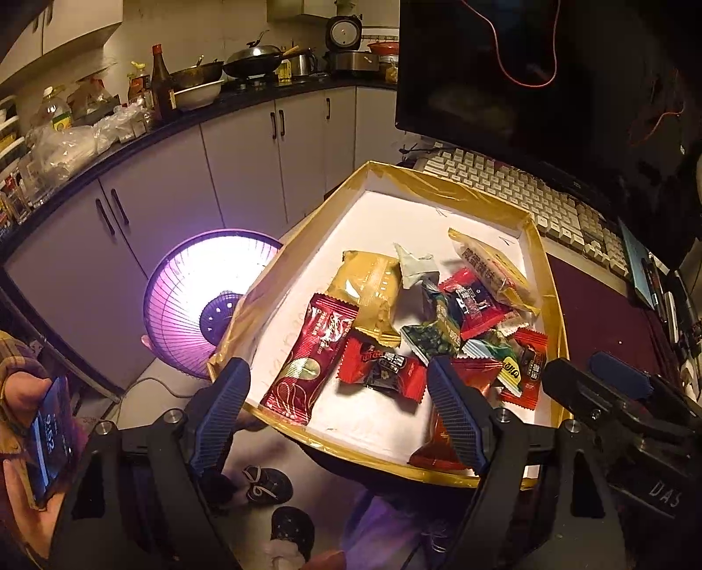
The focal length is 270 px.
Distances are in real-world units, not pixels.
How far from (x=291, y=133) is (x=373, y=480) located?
1290 millimetres

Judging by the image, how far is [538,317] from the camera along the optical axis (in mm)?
196

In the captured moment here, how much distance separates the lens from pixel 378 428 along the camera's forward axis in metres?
0.151

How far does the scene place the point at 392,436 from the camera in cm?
14.7

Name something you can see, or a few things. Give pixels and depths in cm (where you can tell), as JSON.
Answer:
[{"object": "round purple-lit fan heater", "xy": [205, 302], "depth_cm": 55.7}, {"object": "shallow gold-edged white cardboard tray", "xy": [443, 193], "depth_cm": 31.3}, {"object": "puffy gold foil packet", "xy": [371, 293], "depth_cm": 18.8}, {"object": "small red-and-black wrapped candy", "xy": [381, 366], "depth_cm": 16.0}, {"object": "dark phone", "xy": [44, 443]}, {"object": "long dark-red foil sachet", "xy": [311, 355], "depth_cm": 16.5}]

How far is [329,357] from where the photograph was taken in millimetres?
167

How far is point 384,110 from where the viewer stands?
1384 mm

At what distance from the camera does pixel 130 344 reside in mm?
763

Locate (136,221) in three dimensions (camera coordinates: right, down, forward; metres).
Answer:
(-0.614, -0.203, 0.637)

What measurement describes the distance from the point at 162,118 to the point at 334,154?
106.4 cm

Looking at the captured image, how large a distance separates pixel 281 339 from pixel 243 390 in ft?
0.300

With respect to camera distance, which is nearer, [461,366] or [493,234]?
[461,366]

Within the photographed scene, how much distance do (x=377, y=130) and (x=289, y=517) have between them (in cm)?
191.2

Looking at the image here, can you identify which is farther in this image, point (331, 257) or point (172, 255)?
point (172, 255)

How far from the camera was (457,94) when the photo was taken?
328 millimetres

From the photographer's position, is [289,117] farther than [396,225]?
Yes

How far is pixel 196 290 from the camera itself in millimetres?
534

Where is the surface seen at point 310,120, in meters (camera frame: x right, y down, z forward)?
(-0.139, -0.835, 1.165)
